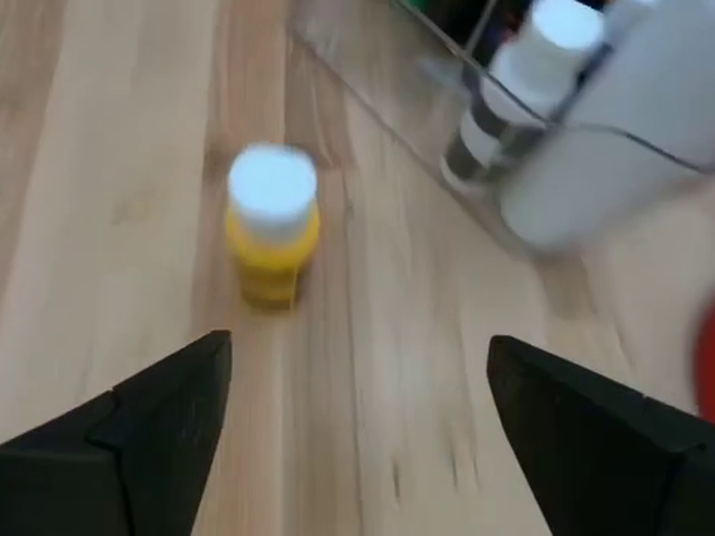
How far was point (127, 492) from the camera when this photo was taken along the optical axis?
0.059m

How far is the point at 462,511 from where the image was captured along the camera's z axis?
212mm

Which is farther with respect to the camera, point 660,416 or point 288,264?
point 288,264

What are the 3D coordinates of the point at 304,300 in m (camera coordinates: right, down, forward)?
(-0.026, 0.016, 0.236)

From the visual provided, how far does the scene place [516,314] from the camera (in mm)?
250

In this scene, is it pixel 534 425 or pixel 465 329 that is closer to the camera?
pixel 534 425

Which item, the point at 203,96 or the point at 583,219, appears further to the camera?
the point at 203,96

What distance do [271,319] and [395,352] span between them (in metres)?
0.061

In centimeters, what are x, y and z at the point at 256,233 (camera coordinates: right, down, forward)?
(-3.2, -1.1, 14.9)

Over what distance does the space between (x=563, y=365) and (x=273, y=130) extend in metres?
0.219

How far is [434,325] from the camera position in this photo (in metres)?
0.241

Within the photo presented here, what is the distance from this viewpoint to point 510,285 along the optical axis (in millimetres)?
256

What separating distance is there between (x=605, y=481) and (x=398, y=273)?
17.9 cm

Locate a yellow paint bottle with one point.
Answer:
(273, 224)

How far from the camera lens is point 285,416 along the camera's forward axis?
0.215 meters

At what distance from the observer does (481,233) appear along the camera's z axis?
0.265m

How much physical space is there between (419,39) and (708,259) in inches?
8.28

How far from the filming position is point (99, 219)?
0.768ft
